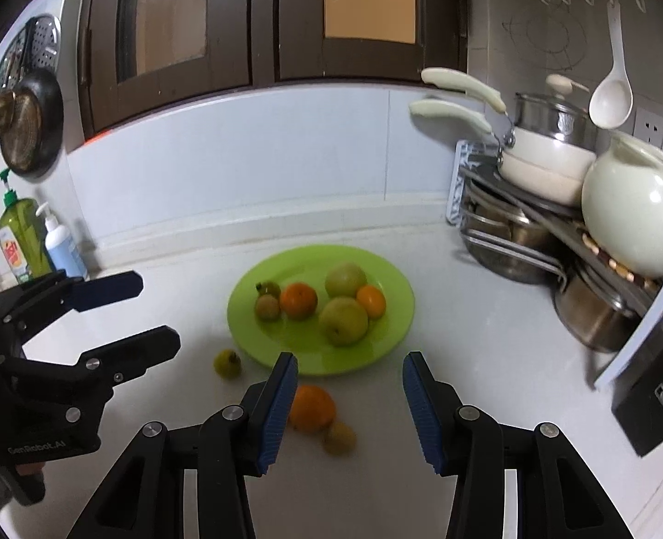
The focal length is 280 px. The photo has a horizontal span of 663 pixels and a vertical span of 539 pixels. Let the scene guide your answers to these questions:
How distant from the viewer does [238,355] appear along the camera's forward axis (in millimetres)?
283

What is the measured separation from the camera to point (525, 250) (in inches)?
12.38

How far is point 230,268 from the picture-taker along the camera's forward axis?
0.417 m

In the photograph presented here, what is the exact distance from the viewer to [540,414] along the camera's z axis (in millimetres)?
195

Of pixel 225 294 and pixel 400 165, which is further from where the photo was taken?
pixel 400 165

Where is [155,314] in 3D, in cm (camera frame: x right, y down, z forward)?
(-24.8, 5.9, 33.8)

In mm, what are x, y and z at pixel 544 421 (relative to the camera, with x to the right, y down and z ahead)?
(206, 147, 188)

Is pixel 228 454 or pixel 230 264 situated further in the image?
pixel 230 264

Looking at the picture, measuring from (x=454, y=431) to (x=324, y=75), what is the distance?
0.505m

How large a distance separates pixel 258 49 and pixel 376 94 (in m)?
0.214

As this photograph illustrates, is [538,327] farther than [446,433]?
Yes

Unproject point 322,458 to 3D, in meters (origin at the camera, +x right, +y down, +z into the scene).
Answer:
(-0.010, 0.153, 0.193)

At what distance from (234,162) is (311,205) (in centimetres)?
14.8

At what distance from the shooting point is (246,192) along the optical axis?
1.448ft

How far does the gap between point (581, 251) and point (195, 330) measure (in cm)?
45.2

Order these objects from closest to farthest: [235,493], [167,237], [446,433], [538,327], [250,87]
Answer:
[235,493] < [446,433] < [538,327] < [250,87] < [167,237]

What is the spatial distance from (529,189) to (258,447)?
15.75 inches

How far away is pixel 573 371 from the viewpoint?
22.4cm

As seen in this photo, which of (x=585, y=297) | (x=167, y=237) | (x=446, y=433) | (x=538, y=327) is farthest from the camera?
(x=167, y=237)

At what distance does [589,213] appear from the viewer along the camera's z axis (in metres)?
0.203

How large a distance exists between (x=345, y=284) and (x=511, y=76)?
1.593 ft

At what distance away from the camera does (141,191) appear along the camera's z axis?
397 millimetres

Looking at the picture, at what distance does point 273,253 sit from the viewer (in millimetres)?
447
